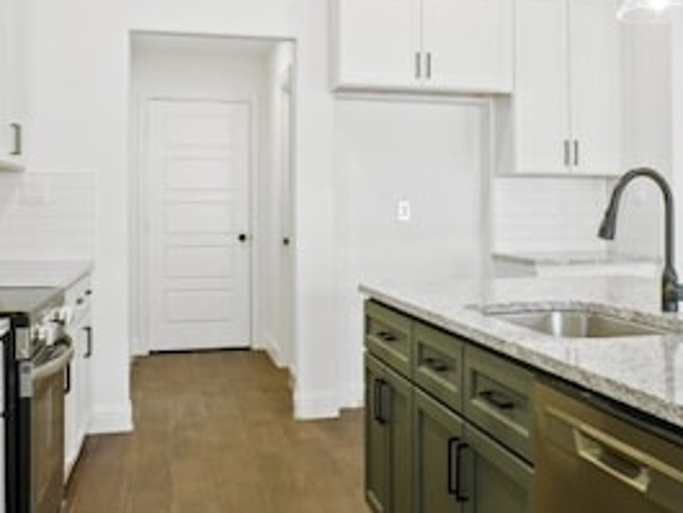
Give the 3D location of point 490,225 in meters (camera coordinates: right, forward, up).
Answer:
(0.91, 5.07, 0.19)

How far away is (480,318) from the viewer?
6.69 ft

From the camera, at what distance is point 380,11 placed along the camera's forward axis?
14.8 ft

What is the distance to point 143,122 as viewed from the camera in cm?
728

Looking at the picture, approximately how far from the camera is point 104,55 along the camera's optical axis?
4601 millimetres

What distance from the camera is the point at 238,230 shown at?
749 centimetres

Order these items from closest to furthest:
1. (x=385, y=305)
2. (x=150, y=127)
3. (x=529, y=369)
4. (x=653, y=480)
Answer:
(x=653, y=480) → (x=529, y=369) → (x=385, y=305) → (x=150, y=127)

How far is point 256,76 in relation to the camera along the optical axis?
7.39 metres

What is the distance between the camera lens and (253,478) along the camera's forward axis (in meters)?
3.81

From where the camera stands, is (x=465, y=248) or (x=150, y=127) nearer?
(x=465, y=248)

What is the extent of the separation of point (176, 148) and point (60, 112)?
2.81 m

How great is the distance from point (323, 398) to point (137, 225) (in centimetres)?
306

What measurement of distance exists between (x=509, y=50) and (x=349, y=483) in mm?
2520

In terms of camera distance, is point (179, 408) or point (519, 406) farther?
point (179, 408)

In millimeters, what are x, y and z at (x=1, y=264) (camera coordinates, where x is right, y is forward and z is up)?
(-1498, 4115, -28)

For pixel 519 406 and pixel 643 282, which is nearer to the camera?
pixel 519 406

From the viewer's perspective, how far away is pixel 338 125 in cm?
498

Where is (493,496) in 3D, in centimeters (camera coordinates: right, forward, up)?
(34, 186, -53)

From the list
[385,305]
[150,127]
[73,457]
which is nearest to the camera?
[385,305]

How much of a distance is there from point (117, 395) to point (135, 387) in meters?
1.25

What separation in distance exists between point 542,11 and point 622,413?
3.89 metres

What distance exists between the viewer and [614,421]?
1.28m

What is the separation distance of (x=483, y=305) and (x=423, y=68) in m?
2.57
